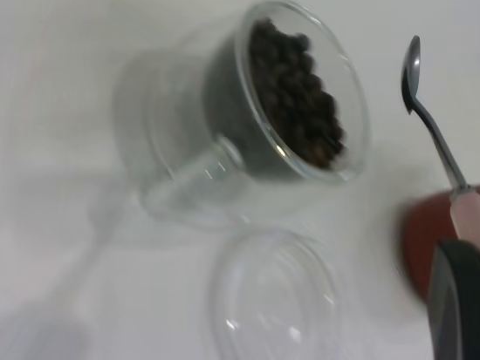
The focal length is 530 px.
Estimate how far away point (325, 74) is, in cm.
27.9
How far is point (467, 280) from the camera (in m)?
0.106
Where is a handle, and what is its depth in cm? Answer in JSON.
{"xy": [196, 183], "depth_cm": 27.6}
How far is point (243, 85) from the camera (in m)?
0.215
